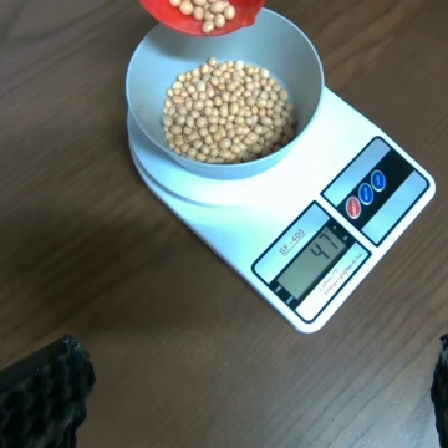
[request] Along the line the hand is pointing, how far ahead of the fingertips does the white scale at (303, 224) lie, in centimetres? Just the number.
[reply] 18.4
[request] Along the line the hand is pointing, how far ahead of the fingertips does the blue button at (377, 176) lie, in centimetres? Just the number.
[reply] 21.4
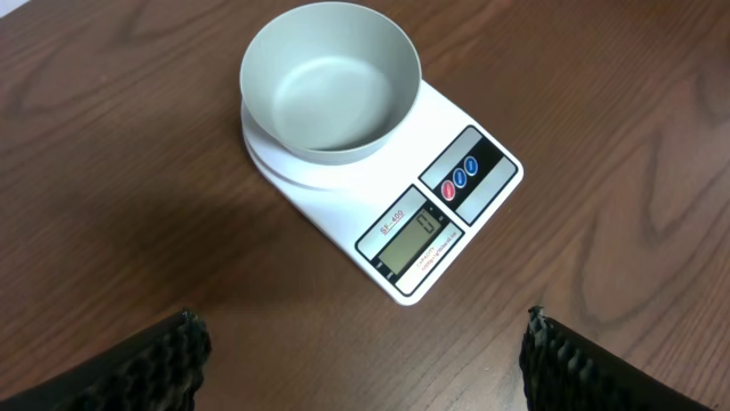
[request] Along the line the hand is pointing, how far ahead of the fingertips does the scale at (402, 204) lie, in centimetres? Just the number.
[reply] 18.4
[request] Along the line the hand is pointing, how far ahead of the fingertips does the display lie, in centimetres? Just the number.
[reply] 17.4
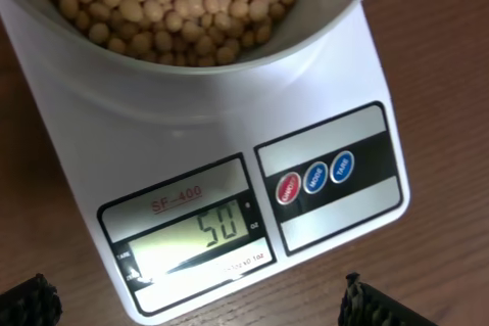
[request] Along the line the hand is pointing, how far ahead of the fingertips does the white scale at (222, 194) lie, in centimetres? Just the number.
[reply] 6.1
